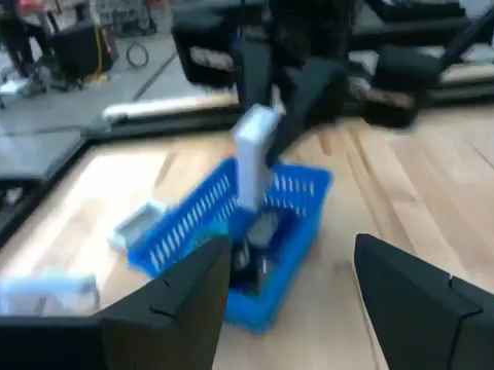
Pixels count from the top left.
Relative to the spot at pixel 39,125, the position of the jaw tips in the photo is lower.
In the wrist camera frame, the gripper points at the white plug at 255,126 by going up.
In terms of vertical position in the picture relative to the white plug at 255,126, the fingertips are further down.
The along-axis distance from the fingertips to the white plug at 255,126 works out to 10.5 cm.
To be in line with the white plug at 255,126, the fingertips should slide 1.6 cm to the left.
